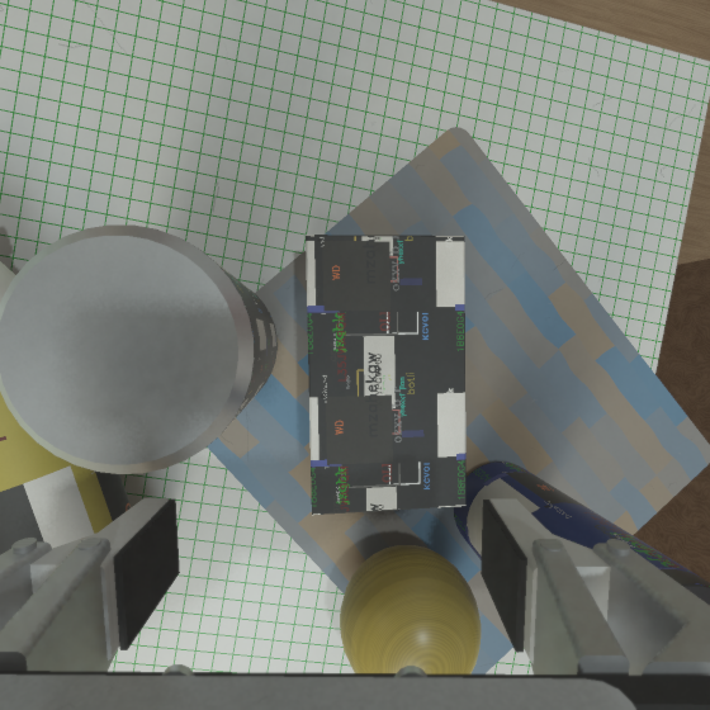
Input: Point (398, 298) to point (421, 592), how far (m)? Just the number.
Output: 0.133
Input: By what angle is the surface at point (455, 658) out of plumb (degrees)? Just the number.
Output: 67
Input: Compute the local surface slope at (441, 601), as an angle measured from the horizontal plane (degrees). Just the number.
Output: 49
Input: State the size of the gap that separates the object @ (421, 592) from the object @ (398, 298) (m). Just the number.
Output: 0.023
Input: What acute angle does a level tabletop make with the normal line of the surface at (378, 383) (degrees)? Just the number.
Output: 90
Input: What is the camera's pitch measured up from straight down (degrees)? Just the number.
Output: 7
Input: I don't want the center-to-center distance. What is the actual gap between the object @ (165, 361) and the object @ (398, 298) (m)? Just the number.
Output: 0.016
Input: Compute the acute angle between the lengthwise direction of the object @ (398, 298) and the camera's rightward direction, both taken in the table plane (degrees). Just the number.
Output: 89
